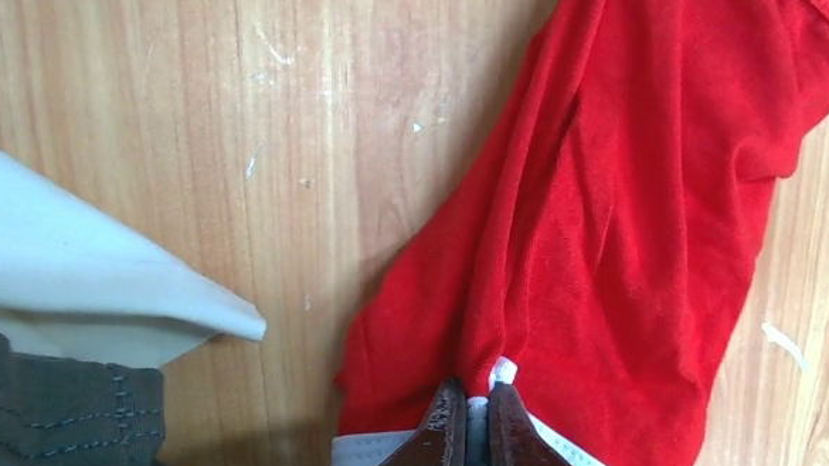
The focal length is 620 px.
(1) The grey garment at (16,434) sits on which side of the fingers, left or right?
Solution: left
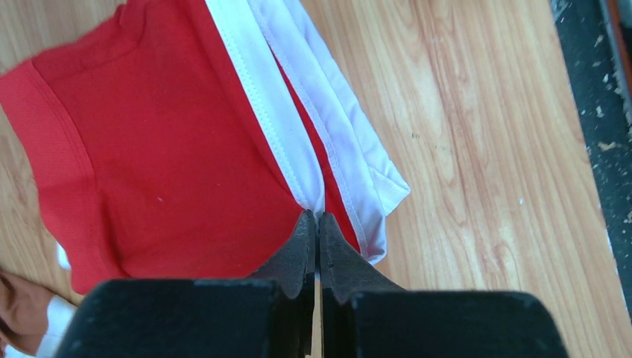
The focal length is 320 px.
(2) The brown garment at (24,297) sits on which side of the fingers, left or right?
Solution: left
